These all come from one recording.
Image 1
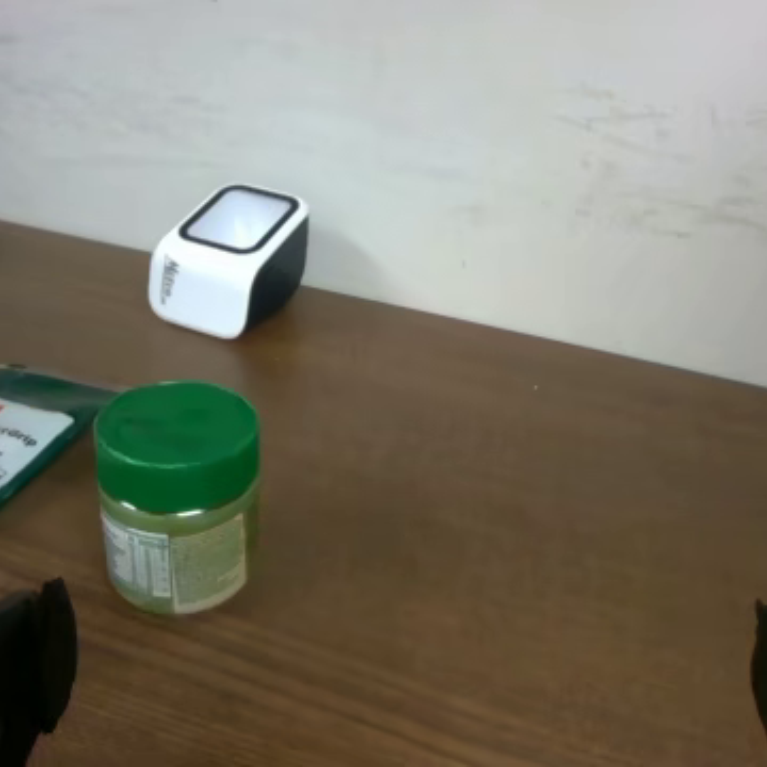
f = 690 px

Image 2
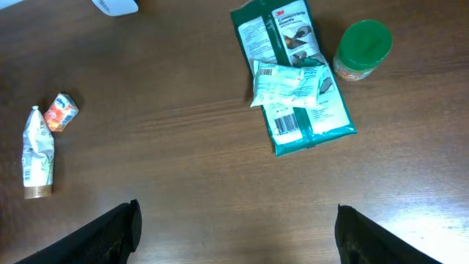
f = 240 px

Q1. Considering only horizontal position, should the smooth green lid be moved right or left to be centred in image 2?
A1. left

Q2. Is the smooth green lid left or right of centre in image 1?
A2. left

